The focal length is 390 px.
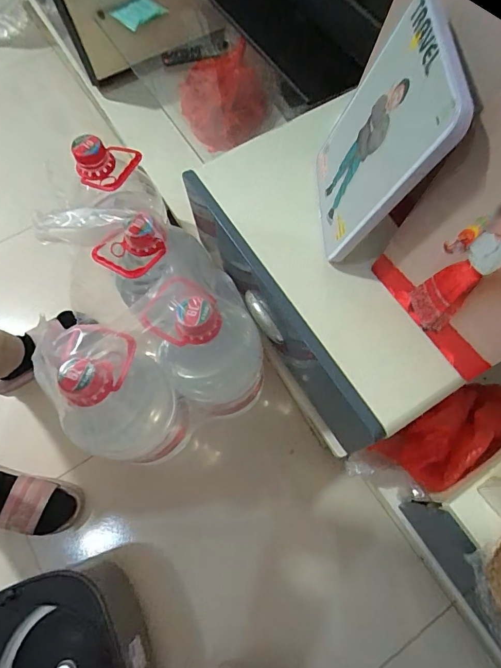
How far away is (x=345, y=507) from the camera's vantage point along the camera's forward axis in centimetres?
74.5

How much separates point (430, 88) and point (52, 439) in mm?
849

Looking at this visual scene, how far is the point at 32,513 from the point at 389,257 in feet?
2.468

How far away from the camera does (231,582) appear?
2.354ft

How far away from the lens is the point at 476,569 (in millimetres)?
428

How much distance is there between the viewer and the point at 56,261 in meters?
1.022

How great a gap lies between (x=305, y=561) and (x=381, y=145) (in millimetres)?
707

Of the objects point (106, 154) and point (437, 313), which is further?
point (106, 154)

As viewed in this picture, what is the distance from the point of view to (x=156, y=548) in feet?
2.438

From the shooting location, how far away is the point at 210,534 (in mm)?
752

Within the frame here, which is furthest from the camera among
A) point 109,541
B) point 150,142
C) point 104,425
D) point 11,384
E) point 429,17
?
point 150,142

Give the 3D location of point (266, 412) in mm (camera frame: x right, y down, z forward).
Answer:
(35, 167, 815)

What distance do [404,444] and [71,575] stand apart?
0.553 meters

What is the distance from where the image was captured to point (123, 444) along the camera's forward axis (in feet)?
1.912

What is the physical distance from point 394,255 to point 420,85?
182 mm

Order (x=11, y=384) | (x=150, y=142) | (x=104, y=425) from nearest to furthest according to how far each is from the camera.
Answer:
(x=104, y=425), (x=11, y=384), (x=150, y=142)

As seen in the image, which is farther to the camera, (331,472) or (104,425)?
(331,472)

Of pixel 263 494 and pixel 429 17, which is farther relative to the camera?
pixel 263 494

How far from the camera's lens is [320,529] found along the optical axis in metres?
0.738

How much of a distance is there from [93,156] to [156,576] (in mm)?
751

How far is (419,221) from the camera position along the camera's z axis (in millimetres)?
456

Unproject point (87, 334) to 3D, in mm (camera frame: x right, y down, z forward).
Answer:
(-214, 1, 512)

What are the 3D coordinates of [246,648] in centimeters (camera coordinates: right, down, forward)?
(-0.6, 55.6, 66.7)
